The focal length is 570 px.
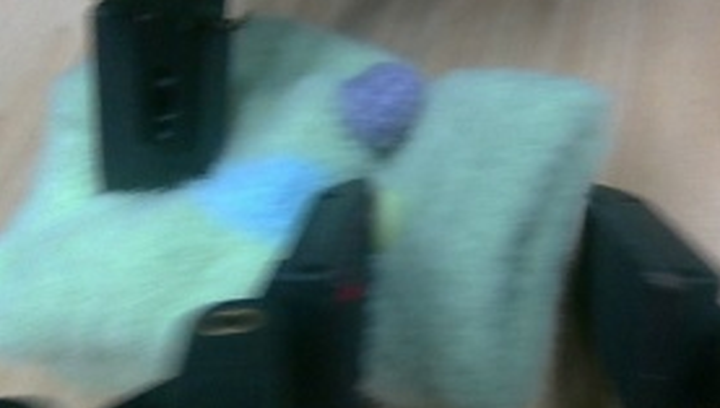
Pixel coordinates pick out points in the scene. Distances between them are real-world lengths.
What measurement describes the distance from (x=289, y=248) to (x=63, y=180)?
5.2cm

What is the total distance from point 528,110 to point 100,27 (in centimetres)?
6.9

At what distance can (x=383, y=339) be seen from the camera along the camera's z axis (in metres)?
0.086

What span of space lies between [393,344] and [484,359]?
14 mm

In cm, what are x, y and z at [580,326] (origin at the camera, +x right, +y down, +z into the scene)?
(3.8, 2.1, 9.2)

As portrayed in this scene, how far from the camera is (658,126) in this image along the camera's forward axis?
0.115 meters

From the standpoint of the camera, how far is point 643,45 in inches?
4.98

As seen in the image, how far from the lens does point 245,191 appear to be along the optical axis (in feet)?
0.328

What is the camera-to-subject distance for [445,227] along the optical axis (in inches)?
3.37

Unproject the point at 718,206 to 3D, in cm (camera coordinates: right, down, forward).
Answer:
(7.0, 0.0, 10.2)

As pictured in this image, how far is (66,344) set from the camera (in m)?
0.090

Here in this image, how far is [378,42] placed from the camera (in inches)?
6.36

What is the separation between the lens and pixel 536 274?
82mm

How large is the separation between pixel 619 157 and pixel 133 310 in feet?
0.317

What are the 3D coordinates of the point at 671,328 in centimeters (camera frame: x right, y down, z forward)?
(3.7, 1.5, 6.3)

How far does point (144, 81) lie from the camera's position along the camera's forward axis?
9.6cm

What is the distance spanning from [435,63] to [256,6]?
7.5 centimetres

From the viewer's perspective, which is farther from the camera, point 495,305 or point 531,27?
point 531,27

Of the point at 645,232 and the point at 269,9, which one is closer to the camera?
the point at 645,232

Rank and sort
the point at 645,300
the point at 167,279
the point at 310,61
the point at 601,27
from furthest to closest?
the point at 601,27 > the point at 310,61 > the point at 167,279 > the point at 645,300

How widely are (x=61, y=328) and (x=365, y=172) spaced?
0.053m

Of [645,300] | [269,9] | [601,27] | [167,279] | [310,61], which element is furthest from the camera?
[269,9]
